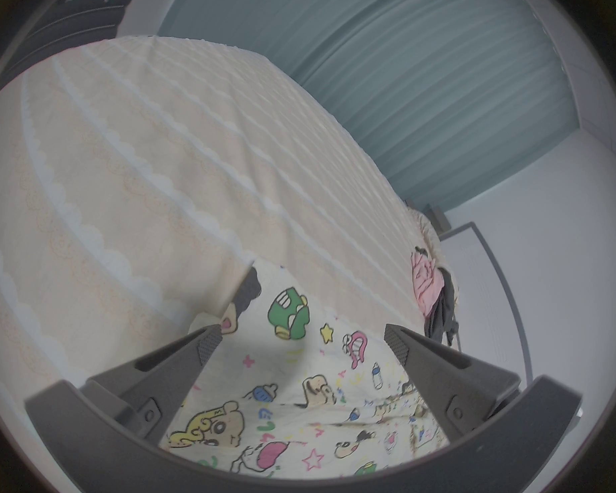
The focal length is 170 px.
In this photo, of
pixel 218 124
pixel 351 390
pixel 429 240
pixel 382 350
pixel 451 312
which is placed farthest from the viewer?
pixel 429 240

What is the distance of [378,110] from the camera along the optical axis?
3.286 feet

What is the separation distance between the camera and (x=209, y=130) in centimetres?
18.6

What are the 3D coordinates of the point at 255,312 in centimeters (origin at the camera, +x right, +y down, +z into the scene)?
(-4.1, 5.1, 12.6)

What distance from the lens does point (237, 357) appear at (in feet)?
0.332

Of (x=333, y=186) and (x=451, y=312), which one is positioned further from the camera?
(x=451, y=312)

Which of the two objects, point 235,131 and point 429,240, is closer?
point 235,131

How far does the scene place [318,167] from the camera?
0.362m

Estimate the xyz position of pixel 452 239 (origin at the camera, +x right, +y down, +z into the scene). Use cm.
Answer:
(128.1, -5.5, 127.3)

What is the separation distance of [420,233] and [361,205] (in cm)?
94.9

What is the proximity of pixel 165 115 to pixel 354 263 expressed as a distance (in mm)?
356

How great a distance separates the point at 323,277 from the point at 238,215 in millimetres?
128

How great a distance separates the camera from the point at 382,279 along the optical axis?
1.135ft

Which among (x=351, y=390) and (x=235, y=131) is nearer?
(x=351, y=390)

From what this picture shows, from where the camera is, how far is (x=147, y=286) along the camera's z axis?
91mm

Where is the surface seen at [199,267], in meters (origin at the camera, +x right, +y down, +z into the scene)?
(-0.086, 0.017, 0.124)

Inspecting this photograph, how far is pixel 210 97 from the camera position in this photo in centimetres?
21.4

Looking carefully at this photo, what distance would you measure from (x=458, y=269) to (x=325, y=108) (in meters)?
1.597

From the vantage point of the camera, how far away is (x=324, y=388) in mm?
136

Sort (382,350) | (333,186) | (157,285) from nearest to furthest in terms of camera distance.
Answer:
1. (157,285)
2. (382,350)
3. (333,186)

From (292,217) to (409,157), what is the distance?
1459mm

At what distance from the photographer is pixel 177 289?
10.5 cm

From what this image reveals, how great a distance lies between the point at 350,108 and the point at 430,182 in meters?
0.961
